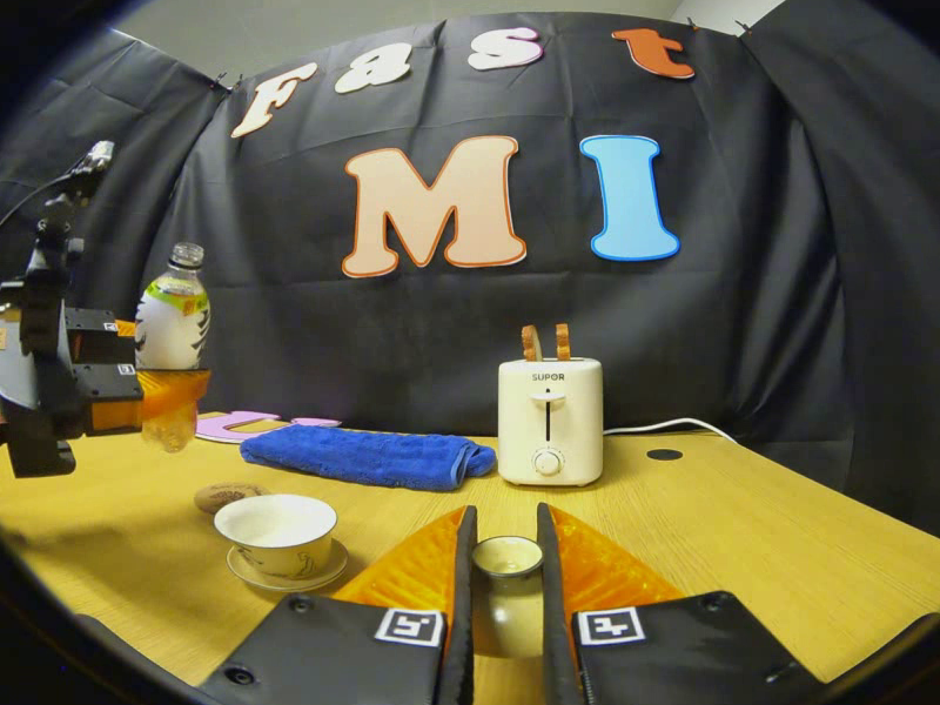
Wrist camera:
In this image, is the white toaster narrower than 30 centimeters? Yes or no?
Yes

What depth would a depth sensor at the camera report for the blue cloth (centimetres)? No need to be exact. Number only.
47

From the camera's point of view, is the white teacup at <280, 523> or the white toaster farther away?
white toaster

